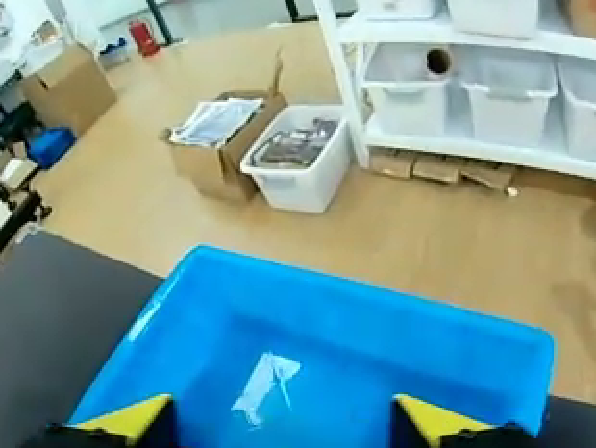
Is the point at (16, 358) nearer to the point the photo was taken from than the box at pixel (516, 356)? Reply YES or NO.
NO
How far back from the lens is the point at (443, 310)?
Roughly 18 cm from the viewpoint.
What is the depth value of the point at (131, 212)?
177 cm or so.
Work out how far the point at (29, 37) is from the camera's viewpoint.
Somewhere near 333 cm.
What margin of depth does the point at (198, 47) have over the point at (412, 162)?
The point at (198, 47) sits 184 cm further back.
Could you estimate how far the point at (229, 204) is from the camera?
Estimated at 158 cm.
Measure the straight-line distance from the box at pixel (516, 356) to the point at (131, 212).
About 182 cm.
